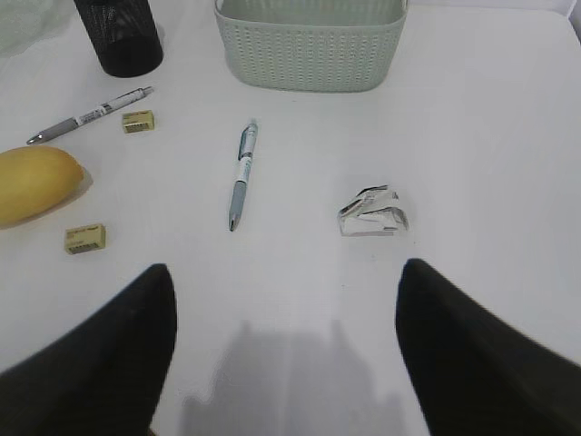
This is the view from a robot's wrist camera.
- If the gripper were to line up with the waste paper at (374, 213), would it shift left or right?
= right
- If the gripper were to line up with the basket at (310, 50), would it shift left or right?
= right
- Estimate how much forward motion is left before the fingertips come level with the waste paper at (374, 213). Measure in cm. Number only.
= 26.0
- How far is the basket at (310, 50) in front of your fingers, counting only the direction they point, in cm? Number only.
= 39.2
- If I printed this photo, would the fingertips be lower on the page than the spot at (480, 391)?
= no
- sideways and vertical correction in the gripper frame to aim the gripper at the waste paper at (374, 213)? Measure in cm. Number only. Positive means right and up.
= 8.3, -10.4
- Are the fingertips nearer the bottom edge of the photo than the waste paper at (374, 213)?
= yes
